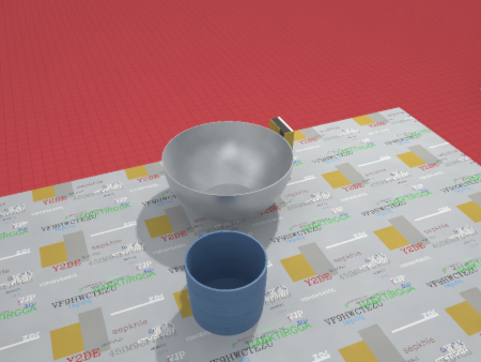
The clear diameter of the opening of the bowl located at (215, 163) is 19.6 centimetres.
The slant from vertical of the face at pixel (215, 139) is 16°.
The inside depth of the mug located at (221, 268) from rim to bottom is 8.5 centimetres.
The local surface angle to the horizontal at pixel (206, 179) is 42°.
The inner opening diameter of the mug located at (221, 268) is 9.4 centimetres.
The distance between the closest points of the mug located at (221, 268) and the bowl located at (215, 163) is 5.0 centimetres.
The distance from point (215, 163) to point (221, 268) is 23.7 centimetres.
